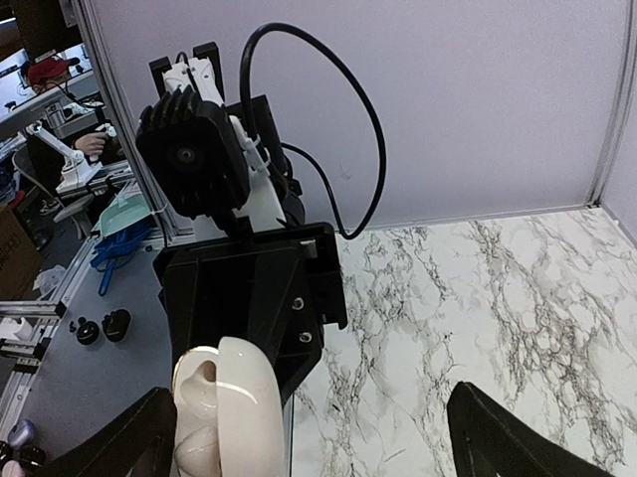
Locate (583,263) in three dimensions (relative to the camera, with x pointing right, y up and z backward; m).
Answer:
(0.503, -0.050, -0.491)

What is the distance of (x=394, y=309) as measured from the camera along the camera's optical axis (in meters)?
0.502

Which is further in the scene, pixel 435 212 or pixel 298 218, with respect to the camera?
pixel 435 212

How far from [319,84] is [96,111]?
1.651ft

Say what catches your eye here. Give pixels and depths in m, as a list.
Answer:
- case (224,407): 0.083 m

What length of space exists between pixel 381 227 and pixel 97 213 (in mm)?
1065

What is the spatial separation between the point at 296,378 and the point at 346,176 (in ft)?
1.744

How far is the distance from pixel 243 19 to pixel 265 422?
557 mm

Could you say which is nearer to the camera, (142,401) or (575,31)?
(142,401)

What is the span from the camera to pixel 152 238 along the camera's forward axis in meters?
0.732

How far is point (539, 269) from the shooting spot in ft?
1.654

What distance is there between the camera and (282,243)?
161mm

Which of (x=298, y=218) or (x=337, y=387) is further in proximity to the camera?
(x=337, y=387)

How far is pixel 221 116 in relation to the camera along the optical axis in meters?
0.120

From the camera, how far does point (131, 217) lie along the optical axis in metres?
0.756

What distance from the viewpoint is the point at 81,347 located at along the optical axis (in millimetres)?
510

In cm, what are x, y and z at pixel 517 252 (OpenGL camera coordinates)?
(37.5, -3.0, -54.5)

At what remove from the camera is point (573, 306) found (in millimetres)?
433
